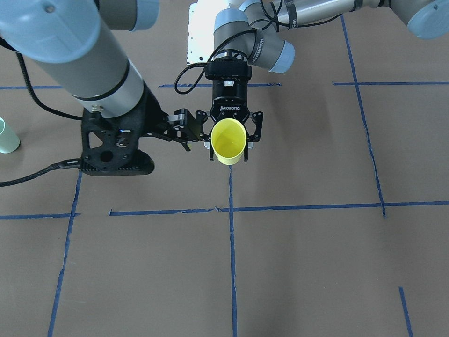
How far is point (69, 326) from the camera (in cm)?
71.1
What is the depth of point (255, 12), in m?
0.799
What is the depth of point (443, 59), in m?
1.077
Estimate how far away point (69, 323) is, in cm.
71.5
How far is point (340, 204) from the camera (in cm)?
85.2
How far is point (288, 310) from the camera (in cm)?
74.2
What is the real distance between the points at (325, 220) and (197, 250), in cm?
33.4
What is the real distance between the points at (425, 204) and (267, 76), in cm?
58.7
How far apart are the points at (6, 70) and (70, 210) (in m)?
0.521
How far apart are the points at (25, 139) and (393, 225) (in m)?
1.019
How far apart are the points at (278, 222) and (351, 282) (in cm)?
22.7
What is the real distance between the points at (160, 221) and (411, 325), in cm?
64.5
